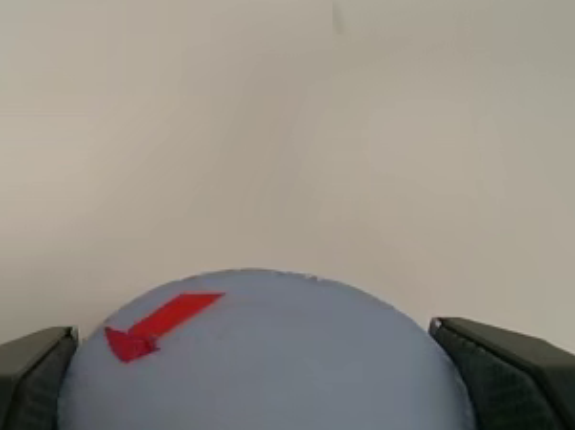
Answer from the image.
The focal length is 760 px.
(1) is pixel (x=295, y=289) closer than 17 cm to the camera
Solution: yes
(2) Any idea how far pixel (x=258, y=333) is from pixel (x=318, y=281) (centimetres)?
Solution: 1.3 cm
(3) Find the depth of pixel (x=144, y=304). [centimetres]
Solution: 9.4 cm
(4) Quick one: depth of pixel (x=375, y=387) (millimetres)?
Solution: 84 mm
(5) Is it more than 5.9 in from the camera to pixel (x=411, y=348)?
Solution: no
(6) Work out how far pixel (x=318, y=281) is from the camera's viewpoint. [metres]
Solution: 0.099 m
